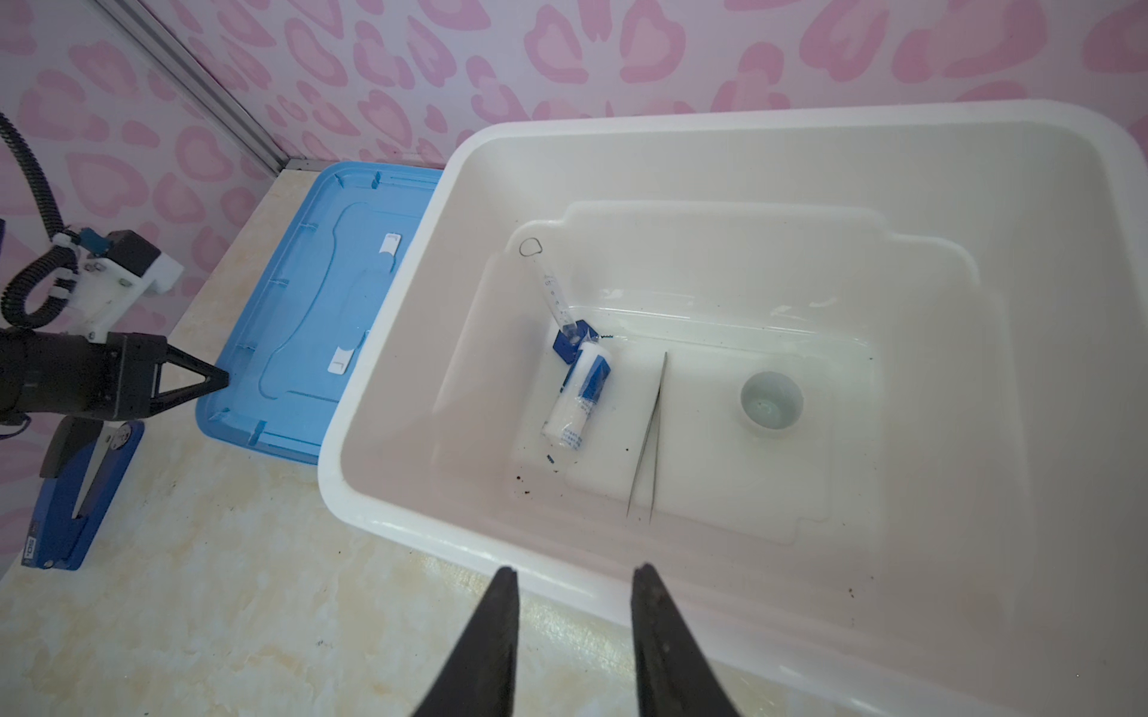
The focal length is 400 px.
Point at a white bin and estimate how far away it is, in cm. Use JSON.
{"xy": [808, 174], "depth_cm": 22.2}
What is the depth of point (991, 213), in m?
0.203
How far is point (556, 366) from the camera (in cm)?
37.8
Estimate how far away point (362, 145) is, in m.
0.585
